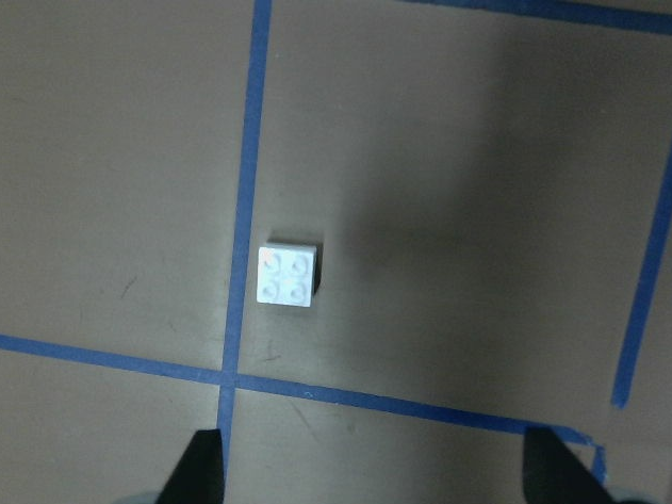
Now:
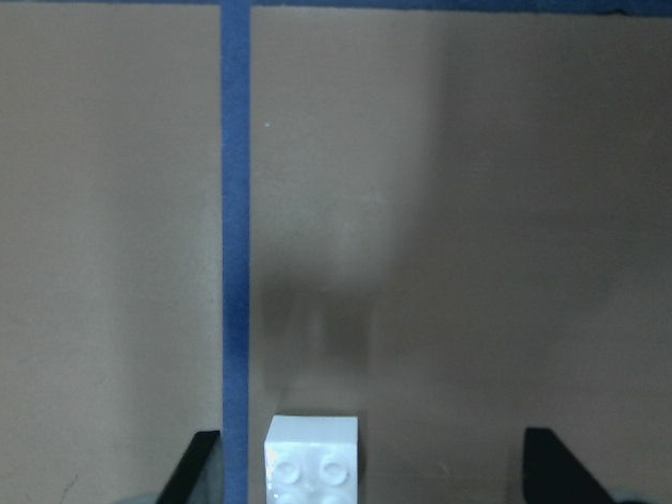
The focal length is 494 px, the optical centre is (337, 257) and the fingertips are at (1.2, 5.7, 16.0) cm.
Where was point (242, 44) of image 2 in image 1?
[268, 7]
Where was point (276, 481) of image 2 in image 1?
[263, 272]
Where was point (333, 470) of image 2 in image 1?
[298, 267]
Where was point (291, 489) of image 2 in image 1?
[272, 279]
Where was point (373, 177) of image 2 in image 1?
[339, 93]
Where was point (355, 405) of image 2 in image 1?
[315, 239]
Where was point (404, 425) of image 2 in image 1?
[345, 255]
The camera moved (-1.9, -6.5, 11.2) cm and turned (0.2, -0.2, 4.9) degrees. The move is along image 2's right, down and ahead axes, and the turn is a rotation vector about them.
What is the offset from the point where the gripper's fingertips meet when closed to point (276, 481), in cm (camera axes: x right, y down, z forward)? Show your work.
Same point in image 1: (263, 272)
Lens distortion: small
With the camera's turn undone = (263, 272) rotated by (-0.2, 0.2, -4.9) degrees = (266, 280)
Parallax in y = 280 - 481 = -201 px
Pixels from centre = 280 - 257 = 23 px
Depth = (focal length * move down - pixels from centre * move ahead) / parallax = (494 * (-6.5) - 23 * 11.2) / (-201) = (-3211 - 257.6) / (-201) = -3468.6 / (-201) = 17.3 cm
Right of the camera = (x - centre x) * depth / focal length = (276 - 337) * 17.3 / 494 = -2.1 cm
Down from the camera = (y - centre y) * depth / focal length = (481 - 257) * 17.3 / 494 = 7.8 cm
Offset = (right, down, depth) - fingertips = (-2.1, 7.8, 17.3) - (1.2, 5.7, 16.0) = (-3.3, 2.1, 1.3) cm
Is that point where the fingertips would close? no
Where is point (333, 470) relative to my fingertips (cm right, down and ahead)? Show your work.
Same point in image 1: (298, 267)
Lens distortion: small
With the camera's turn undone = (298, 267) rotated by (-0.2, 0.2, -4.9) degrees = (301, 272)
Parallax in y = 272 - 470 = -198 px
Pixels from centre = 272 - 257 = 15 px
Depth = (focal length * move down - pixels from centre * move ahead) / parallax = (494 * (-6.5) - 15 * 11.2) / (-198) = (-3211 - 168) / (-198) = -3379 / (-198) = 17.1 cm
Right of the camera = (x - centre x) * depth / focal length = (333 - 337) * 17.1 / 494 = -0.1 cm
Down from the camera = (y - centre y) * depth / focal length = (470 - 257) * 17.1 / 494 = 7.4 cm
Offset = (right, down, depth) - fingertips = (-0.1, 7.4, 17.1) - (1.2, 5.7, 16.0) = (-1.3, 1.7, 1.1) cm
Is that point where the fingertips would close? maybe
